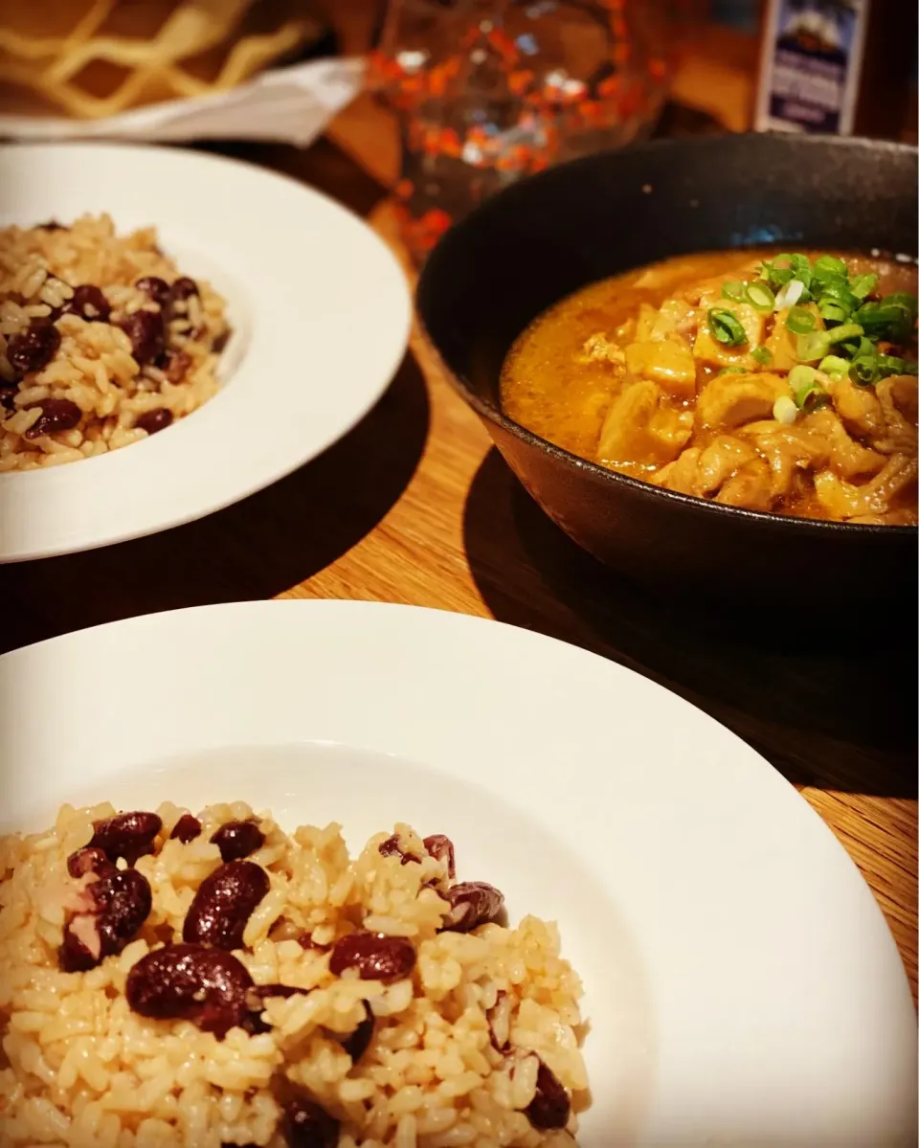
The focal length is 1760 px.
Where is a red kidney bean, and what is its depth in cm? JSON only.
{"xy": [190, 987], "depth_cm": 26.5}
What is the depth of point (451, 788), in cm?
29.7
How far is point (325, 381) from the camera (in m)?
0.378
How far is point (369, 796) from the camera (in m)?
0.303
